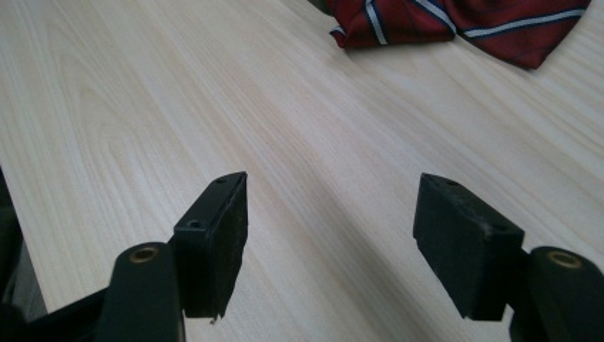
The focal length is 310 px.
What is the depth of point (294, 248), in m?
0.156
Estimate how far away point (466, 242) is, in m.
0.075
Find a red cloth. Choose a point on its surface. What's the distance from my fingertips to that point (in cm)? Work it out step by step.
Where the fingertips would meet: pixel (326, 188), depth ≈ 11.2 cm
Red cloth: pixel (516, 29), depth ≈ 17.0 cm
Forward = object depth - fingertip depth = 17.0 - 11.2 = 5.8 cm
Right of the fingertips ≈ 11.0 cm
Down from the fingertips ≈ -8.5 cm
Straight-line distance = √(forward² + right² + down²) = √(5.8² + 11.0² + (-8.5)²) = 15.1 cm
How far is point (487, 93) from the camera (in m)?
0.169
